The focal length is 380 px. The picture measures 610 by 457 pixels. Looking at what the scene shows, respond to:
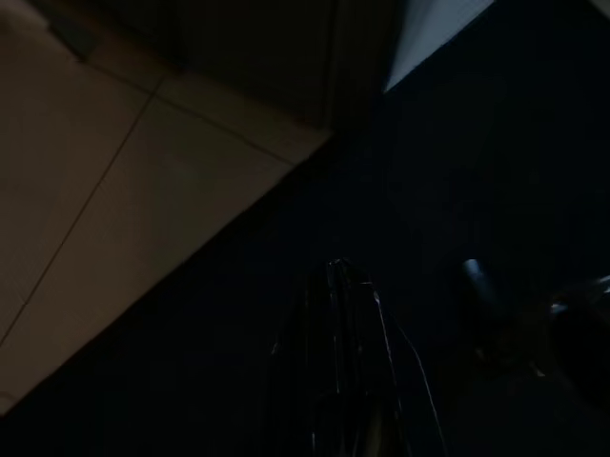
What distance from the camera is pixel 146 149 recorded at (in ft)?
2.524

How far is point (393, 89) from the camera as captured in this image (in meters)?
0.723

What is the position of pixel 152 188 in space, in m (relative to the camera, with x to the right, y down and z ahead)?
(-0.311, -0.082, 0.759)

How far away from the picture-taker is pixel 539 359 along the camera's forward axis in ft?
1.288

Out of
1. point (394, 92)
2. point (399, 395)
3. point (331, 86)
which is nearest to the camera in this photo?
point (399, 395)

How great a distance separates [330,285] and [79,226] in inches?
31.68

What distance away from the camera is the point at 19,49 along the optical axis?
0.799 meters

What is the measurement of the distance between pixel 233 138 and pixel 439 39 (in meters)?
0.444

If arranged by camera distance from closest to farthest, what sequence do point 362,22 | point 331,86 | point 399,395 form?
point 399,395 < point 362,22 < point 331,86

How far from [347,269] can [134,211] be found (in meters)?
0.740

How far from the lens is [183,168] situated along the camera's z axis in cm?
76.4

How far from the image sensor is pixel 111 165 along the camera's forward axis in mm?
766

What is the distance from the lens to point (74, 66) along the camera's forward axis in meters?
0.793

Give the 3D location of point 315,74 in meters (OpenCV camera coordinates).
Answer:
(0.010, -0.225, 0.551)

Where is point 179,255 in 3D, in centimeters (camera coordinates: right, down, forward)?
(-24.9, 5.0, 73.5)

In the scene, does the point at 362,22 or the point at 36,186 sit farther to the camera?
the point at 36,186

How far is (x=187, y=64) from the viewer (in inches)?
30.66

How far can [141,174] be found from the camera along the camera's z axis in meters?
0.763

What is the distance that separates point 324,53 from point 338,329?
47.9cm

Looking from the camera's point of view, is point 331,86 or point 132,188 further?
point 132,188

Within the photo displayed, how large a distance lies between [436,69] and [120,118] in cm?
63.7

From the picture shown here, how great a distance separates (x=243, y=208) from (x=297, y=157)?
146 mm
